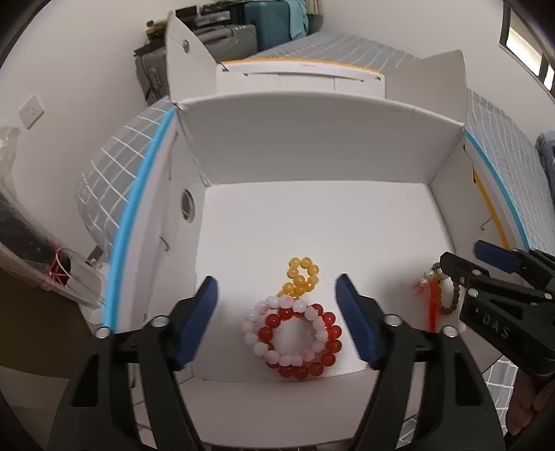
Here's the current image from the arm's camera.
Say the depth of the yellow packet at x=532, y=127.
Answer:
Can't see any yellow packet
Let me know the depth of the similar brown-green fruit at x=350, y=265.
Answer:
No similar brown-green fruit in view
